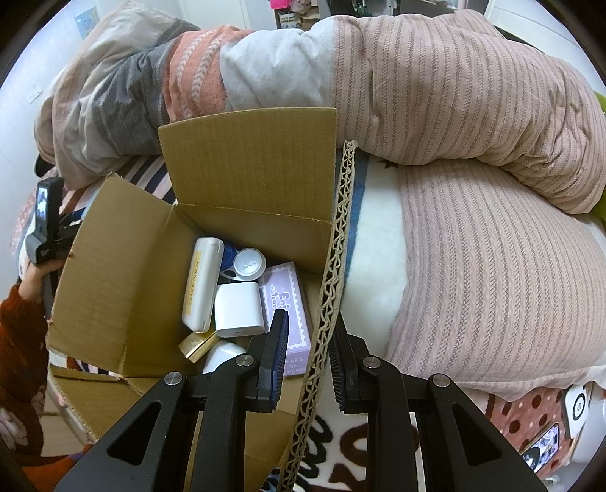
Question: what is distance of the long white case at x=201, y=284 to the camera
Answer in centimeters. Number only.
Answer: 18.6

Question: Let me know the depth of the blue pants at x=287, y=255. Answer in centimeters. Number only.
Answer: Blue pants not visible.

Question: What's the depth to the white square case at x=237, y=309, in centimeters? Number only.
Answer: 19.0

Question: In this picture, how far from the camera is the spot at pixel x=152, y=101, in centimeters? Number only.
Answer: 26.0

